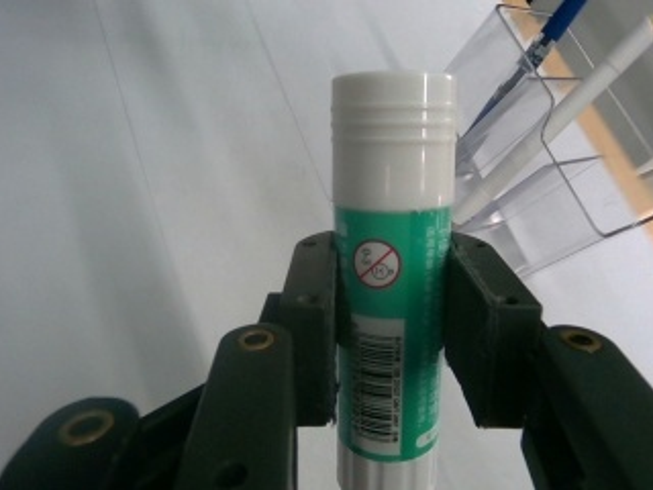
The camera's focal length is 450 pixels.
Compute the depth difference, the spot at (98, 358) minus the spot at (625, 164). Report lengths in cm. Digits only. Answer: -5.5
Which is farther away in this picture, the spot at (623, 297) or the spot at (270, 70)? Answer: spot at (623, 297)
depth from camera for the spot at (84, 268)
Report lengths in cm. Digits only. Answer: 18.7
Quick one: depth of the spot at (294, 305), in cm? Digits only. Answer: 7.4
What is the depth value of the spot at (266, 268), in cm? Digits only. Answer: 22.1
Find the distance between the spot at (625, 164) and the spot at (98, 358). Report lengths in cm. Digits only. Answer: 27.2
